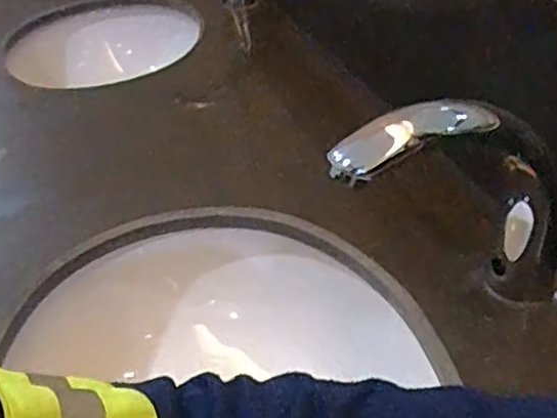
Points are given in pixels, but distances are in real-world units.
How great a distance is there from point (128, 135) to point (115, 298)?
39.6cm

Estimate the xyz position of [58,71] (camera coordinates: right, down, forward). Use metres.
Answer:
(-0.397, -0.249, 1.194)

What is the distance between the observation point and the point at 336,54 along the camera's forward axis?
3.637ft

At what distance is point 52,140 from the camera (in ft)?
3.193

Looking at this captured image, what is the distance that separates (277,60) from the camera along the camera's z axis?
1.089m

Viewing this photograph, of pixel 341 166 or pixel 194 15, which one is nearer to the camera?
pixel 341 166

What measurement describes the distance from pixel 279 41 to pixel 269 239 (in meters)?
0.502

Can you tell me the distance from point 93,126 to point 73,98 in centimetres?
6.3

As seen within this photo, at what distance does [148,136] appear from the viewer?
105.0 cm

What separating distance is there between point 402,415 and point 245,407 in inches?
2.06

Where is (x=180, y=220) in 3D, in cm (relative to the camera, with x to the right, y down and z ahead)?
(-9.6, 1.2, 65.7)

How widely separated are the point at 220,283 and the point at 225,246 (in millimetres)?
52

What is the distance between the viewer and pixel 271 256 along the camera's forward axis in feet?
2.279

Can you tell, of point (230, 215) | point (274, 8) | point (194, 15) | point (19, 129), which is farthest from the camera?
point (194, 15)

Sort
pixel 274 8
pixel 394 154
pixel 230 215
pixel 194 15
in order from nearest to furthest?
pixel 394 154, pixel 230 215, pixel 274 8, pixel 194 15

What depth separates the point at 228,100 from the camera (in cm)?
111.7

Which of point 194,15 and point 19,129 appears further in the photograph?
point 194,15

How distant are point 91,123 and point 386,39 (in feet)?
1.631

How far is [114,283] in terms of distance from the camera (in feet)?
2.281

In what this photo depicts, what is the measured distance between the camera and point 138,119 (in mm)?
1032

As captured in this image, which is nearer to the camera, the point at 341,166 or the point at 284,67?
the point at 341,166

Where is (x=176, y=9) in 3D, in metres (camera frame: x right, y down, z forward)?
(-0.203, -0.397, 1.326)

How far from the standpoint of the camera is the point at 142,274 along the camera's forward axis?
2.282 ft
